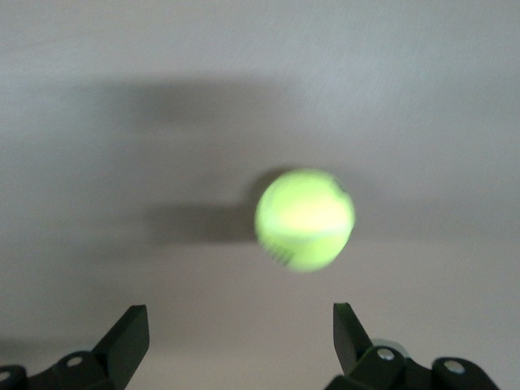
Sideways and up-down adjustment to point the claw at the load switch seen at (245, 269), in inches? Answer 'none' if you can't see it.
none
